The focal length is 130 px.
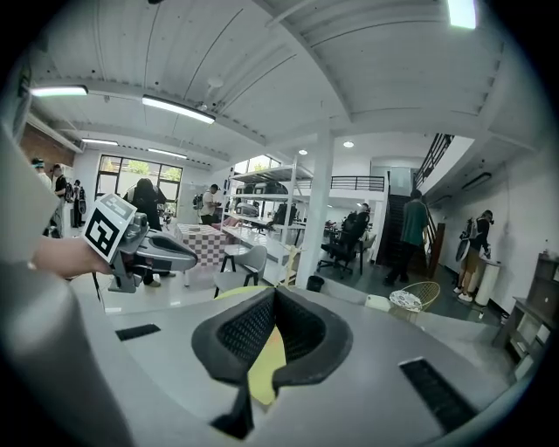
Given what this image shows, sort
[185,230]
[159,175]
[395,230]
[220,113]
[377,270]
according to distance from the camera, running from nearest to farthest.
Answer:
[185,230], [220,113], [377,270], [395,230], [159,175]

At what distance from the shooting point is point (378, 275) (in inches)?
82.07

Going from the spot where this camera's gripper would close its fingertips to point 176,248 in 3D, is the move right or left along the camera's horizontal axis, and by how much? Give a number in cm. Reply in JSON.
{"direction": "left", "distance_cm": 19.4}

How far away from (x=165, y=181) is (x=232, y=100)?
4738mm

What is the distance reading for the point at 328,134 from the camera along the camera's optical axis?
1.813 meters

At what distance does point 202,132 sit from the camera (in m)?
2.621

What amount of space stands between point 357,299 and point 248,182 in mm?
3359

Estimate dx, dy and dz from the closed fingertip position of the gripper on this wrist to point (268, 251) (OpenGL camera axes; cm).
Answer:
(-12.6, -41.7, -185.5)

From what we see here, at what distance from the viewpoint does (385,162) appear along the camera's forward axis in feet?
18.858

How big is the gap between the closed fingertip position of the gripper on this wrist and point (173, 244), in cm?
23.2

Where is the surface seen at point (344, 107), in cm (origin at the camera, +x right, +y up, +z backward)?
(90.0, 151.6, -133.5)

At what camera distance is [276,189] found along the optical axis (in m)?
2.103

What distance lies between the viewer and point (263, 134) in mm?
2719

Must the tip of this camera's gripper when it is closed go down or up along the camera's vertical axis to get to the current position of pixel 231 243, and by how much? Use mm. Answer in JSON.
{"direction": "down", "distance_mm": 627}

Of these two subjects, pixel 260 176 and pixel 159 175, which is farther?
pixel 159 175

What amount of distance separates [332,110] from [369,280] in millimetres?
2848

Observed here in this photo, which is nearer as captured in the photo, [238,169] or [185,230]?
[185,230]

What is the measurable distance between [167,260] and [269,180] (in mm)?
2727

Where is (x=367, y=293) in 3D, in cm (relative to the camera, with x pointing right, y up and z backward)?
(124.0, -100.9, -148.2)

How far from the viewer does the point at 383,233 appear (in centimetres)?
273.4

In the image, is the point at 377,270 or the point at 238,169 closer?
the point at 377,270

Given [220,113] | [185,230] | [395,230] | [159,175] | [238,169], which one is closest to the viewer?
[185,230]

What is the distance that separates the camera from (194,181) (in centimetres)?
486.3

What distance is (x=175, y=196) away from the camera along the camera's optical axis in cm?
474.4

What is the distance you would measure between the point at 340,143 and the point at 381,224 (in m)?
4.890

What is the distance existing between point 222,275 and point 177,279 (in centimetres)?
104.4

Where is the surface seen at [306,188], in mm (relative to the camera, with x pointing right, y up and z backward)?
(1725, 1964, -7713)
